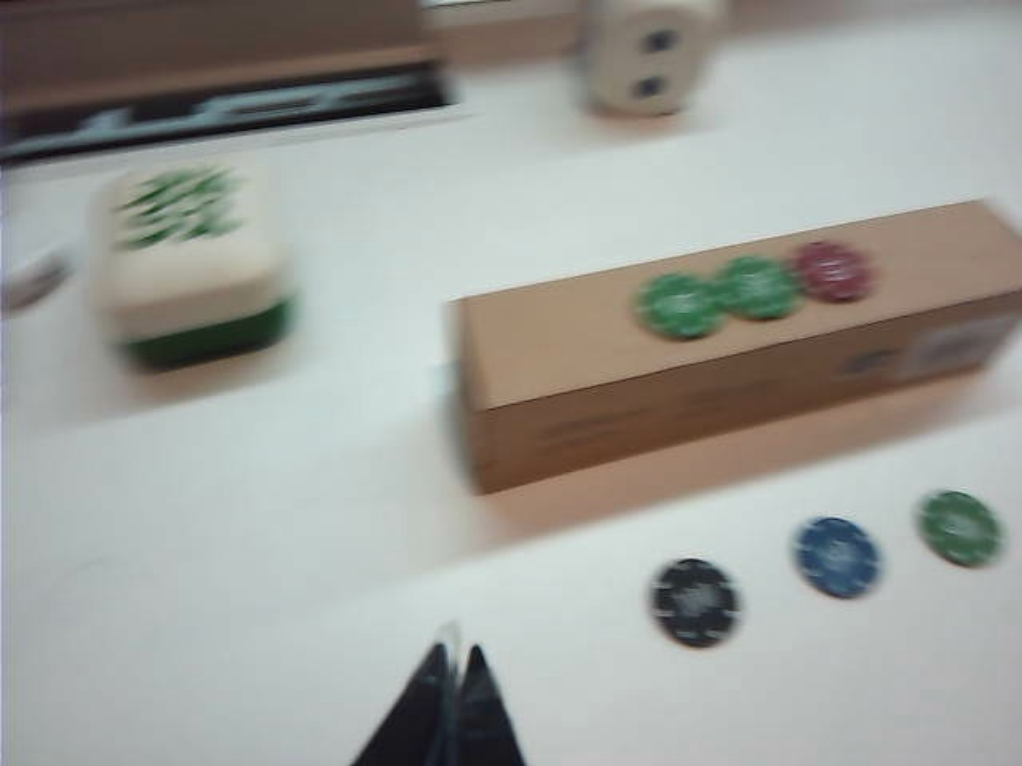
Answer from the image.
Which one would leave less free room on a small plate if set down on it, the white-and-green rounded case at 189,268 or the black chip at 695,600? Return JSON.
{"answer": "the white-and-green rounded case"}
Taking x to grow rightward, would the offset dx = x_object - x_centre for the rectangular box at 719,375 be negative or positive? Return JSON.
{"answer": "positive"}
Suppose the image is mirrored across its vertical midline. Is the red chip at 834,268 then left or right of centre? Return JSON.
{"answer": "left"}
Trimming the image upward from its lower edge, which of the red chip at 834,268 or the black chip at 695,600 is the first to be trimmed off? Return JSON.
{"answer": "the black chip"}
Would you need to subtract from the green chip at 958,529's x-coordinate to reach the centre's x? Return JSON.
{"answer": "yes"}
A curtain drawn sideways across the camera's view hides the green chip at 958,529 sooner than the black chip at 695,600. Was it drawn from the left or right? Return JSON.
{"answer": "right"}
